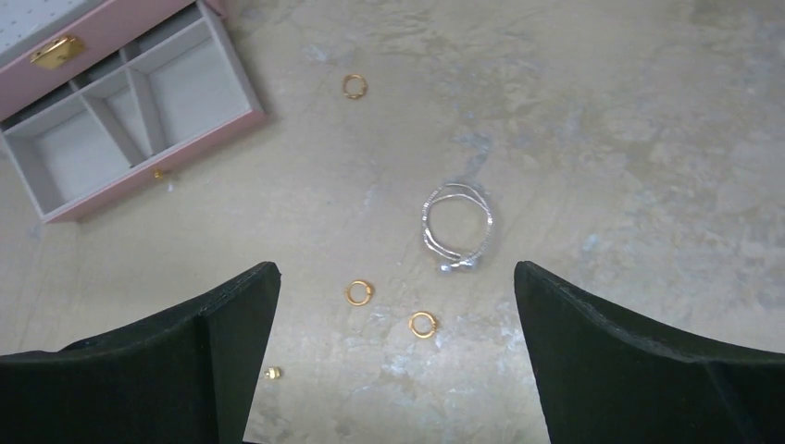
> Measured only along the gripper's pointing direction, how far away from the fingertips is the drawer at pixel 165,99? A rough figure will do.
23 cm
> Could you work out how far sideways the hand has to go to line up with the drawer at pixel 165,99? A rough figure will do.
Left: 21 cm
